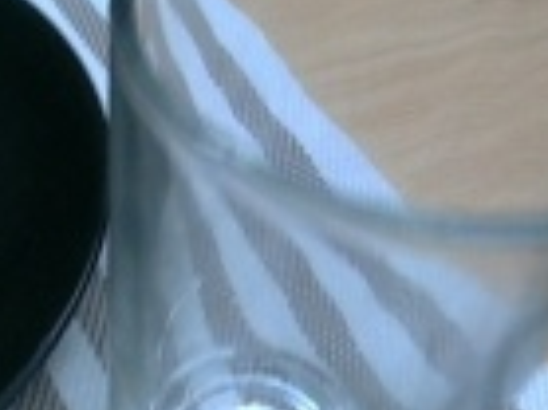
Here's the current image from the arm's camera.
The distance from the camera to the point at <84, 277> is 17 centimetres.
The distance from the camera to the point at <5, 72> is 22 centimetres.
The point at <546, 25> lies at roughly 13 centimetres from the camera.
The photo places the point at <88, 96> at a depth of 20 centimetres.
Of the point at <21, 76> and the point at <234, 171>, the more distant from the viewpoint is the point at <21, 76>.
